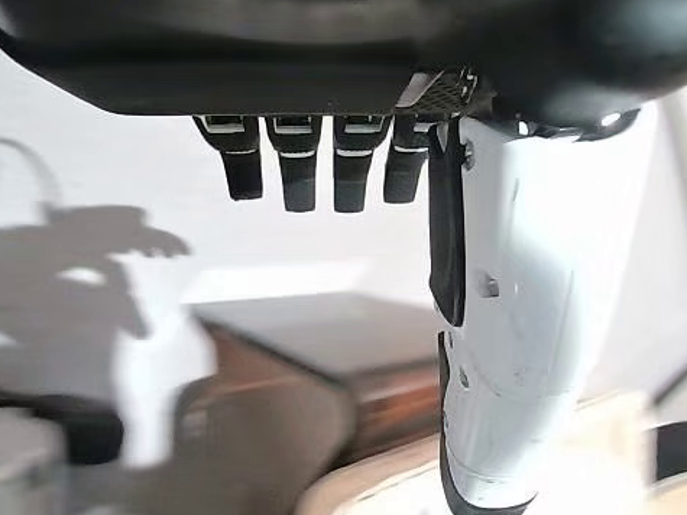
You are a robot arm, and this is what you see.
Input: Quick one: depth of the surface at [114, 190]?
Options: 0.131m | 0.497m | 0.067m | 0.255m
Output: 0.497m
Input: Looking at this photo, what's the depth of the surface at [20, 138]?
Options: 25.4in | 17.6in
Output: 17.6in
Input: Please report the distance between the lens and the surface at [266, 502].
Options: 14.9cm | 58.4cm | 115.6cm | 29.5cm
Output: 58.4cm
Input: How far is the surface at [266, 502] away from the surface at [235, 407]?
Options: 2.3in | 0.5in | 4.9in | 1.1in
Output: 4.9in
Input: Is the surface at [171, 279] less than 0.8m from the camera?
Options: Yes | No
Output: Yes
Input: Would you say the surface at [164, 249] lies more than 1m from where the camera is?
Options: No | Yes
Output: No
